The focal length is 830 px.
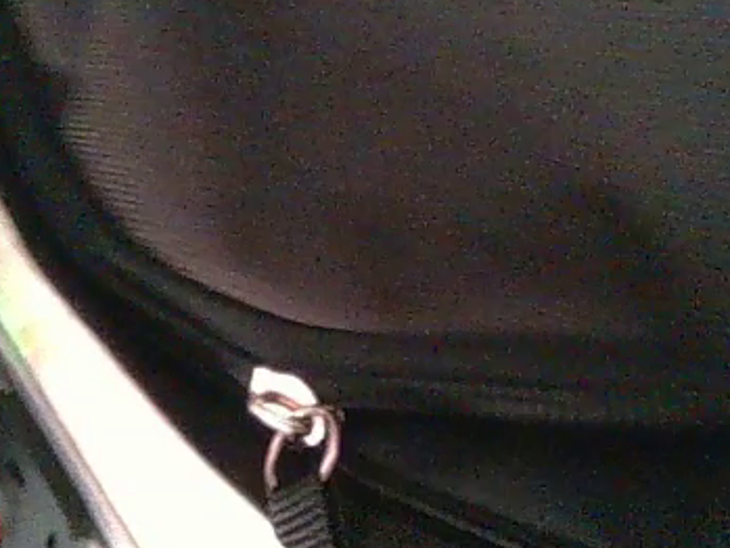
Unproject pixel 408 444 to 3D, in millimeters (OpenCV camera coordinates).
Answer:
(6, 24, 117)

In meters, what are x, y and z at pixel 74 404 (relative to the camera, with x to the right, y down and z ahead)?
(-0.114, 0.051, 0.317)

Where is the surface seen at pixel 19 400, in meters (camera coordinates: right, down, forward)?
(-0.148, 0.054, 0.344)

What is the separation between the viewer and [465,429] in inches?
4.65

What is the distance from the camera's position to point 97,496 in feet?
1.016

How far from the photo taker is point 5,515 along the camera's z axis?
0.344 metres

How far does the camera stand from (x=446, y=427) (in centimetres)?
11.8

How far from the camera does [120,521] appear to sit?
299 millimetres

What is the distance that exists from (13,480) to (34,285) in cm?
8.3

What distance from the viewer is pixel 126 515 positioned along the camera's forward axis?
297 mm

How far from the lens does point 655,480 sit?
0.117m

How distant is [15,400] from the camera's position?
0.344m

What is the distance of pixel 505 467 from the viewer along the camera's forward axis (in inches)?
4.58
